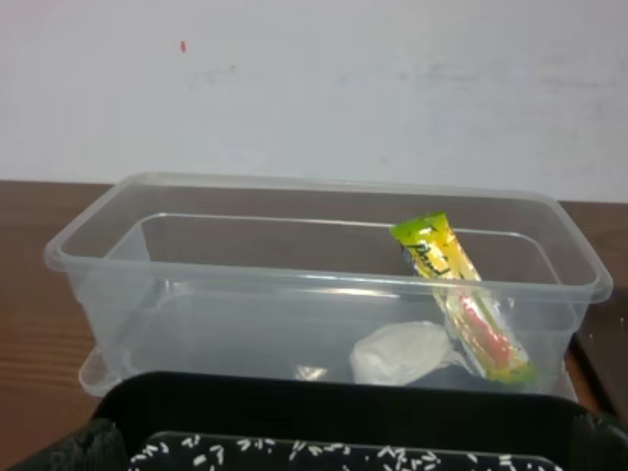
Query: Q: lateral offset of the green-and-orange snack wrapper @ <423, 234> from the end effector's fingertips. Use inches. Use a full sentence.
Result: To be in line with the green-and-orange snack wrapper @ <423, 234>, the fingertips should slide 2.2 in right.
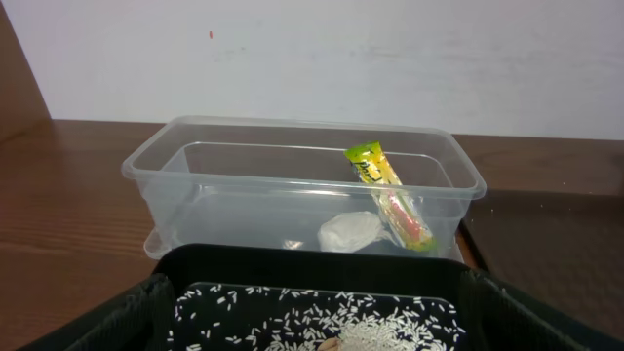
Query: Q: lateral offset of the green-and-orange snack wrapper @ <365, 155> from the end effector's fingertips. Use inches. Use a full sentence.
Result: To be in line with the green-and-orange snack wrapper @ <365, 155>, the fingertips should slide 2.2 in right.
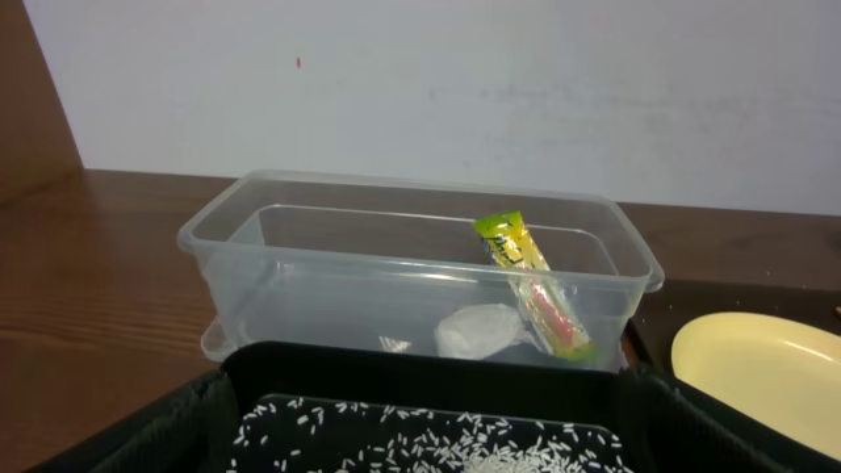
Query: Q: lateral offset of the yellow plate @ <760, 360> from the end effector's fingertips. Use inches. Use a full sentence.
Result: To be in line with the yellow plate @ <760, 360>, the fingertips should slide 10.5 in right.
